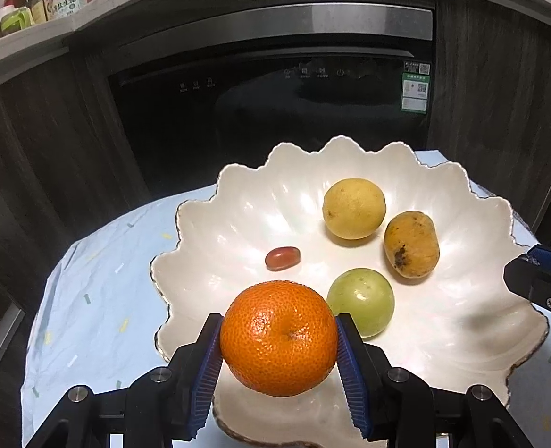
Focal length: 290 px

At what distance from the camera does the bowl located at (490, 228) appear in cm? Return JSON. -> {"estimate_cm": 19.8}
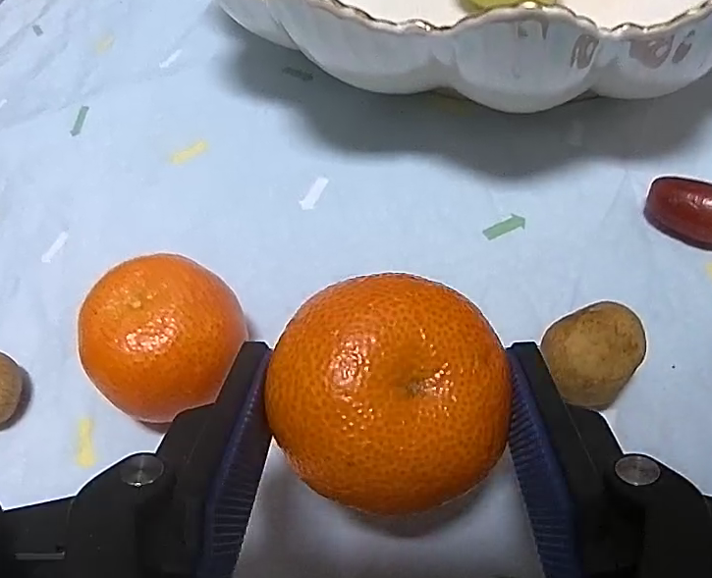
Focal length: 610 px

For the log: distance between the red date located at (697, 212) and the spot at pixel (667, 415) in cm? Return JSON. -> {"estimate_cm": 6.4}
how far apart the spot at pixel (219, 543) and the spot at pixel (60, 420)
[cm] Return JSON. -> {"estimate_cm": 10.3}
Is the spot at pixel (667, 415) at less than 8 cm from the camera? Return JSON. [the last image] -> {"estimate": false}
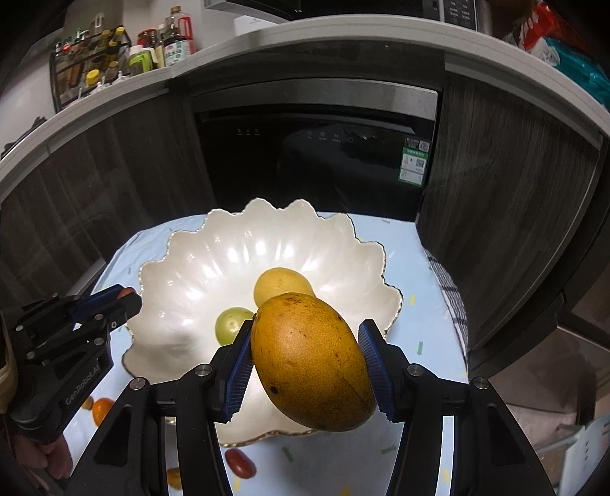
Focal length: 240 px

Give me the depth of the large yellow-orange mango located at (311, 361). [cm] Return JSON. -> {"estimate_cm": 8.5}
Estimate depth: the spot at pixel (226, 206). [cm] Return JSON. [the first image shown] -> {"estimate_cm": 25.6}
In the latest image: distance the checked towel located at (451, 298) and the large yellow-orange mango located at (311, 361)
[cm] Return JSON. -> {"estimate_cm": 25.3}
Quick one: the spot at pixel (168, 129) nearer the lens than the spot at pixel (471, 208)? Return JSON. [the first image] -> {"estimate": false}
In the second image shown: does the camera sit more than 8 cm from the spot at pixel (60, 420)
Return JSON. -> {"estimate": true}
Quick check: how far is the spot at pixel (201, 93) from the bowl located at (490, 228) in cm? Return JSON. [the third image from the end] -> {"estimate_cm": 46.9}
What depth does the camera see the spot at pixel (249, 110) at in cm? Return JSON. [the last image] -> {"estimate_cm": 41.9}
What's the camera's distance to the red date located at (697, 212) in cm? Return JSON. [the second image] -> {"estimate_cm": 16.1}
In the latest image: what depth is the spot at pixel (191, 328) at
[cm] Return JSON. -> {"estimate_cm": 24.4}
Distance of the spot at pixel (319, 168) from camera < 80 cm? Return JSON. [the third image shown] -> {"estimate": true}
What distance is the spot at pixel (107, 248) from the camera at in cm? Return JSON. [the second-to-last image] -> {"estimate_cm": 19.4}
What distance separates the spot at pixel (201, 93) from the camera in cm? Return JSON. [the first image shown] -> {"estimate_cm": 46.3}
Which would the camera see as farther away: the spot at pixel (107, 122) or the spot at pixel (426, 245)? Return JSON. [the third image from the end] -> {"estimate": "spot at pixel (107, 122)"}
